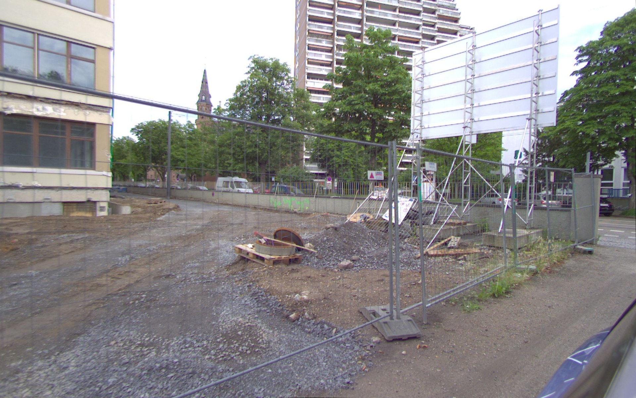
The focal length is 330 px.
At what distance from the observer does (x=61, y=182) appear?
689 inches

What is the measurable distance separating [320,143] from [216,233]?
35.3m

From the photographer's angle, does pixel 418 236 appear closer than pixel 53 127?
Yes

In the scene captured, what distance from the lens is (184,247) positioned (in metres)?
8.20

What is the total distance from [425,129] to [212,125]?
30700 mm

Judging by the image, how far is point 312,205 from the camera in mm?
18839

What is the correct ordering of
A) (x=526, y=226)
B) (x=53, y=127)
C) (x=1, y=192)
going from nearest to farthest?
1. (x=526, y=226)
2. (x=1, y=192)
3. (x=53, y=127)

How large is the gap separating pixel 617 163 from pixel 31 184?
47.8 meters

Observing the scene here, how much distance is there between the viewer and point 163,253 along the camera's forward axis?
23.7 feet

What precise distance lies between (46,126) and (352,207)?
18078 millimetres

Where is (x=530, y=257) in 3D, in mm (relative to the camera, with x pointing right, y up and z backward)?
(4675, -1290, -7100)

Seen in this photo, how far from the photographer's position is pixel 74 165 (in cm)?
1811

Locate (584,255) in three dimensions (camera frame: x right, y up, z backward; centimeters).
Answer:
(622, -134, -756)

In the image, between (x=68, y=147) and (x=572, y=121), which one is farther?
(x=572, y=121)

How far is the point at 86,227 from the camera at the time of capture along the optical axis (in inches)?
445

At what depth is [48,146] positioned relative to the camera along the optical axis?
57.0ft

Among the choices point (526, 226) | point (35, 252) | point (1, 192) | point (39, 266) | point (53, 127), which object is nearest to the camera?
point (39, 266)

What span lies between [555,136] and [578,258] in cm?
2351

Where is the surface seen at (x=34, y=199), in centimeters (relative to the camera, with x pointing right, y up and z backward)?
(-1433, -21, -1688)

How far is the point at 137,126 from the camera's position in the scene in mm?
53574

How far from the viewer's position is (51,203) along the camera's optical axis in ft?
57.0

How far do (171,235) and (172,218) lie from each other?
17.5 ft

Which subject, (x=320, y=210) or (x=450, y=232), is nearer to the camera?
(x=450, y=232)
